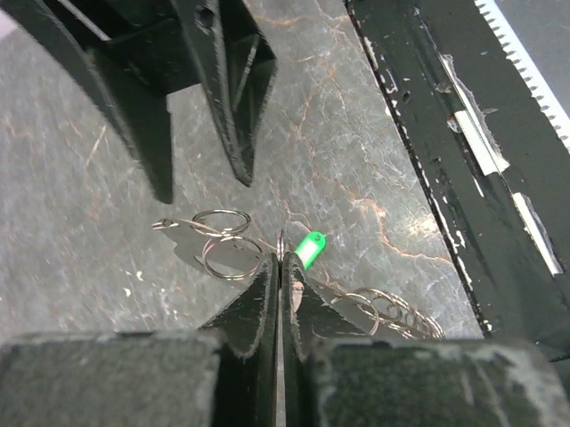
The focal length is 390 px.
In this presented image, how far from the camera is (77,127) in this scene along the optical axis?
1.908 ft

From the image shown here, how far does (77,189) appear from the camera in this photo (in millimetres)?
541

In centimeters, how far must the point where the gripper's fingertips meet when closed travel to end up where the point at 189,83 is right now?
15.2

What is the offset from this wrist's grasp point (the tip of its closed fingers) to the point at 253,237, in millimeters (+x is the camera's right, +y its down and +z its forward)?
(-32, 6, 261)

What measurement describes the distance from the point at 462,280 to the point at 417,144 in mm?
134

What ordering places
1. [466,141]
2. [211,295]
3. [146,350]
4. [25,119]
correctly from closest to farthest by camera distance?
[146,350], [466,141], [211,295], [25,119]

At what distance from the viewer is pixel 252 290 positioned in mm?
108

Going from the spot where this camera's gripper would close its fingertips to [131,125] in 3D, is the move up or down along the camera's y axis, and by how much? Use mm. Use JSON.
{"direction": "up", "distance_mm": 66}

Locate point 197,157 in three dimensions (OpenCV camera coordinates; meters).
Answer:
(-0.107, -0.069, 0.472)

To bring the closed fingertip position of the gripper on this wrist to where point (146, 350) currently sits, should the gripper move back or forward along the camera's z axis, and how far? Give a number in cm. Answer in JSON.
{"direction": "back", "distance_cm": 11.6}

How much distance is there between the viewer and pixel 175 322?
41.7 cm

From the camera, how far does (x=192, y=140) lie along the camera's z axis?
1.586 ft

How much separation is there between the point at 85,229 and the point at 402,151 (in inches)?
16.20

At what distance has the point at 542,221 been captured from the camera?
30.9 cm

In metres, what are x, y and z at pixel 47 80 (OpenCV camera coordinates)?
(-0.404, -0.227, 0.652)

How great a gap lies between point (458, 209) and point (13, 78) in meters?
0.778

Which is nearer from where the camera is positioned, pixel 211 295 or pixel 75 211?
pixel 211 295

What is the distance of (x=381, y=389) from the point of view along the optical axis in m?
0.031

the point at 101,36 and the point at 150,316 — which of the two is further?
the point at 150,316

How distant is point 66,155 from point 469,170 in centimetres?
54.5

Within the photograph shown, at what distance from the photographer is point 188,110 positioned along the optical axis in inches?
19.74

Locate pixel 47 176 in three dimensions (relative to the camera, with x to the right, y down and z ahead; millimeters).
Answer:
(-356, -55, 575)

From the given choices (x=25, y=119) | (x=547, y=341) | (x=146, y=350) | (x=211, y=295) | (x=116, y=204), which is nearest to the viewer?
(x=146, y=350)

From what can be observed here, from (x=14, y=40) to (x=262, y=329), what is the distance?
909mm

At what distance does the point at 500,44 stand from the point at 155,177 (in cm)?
34.6

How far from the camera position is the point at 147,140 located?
0.213 meters

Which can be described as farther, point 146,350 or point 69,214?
point 69,214
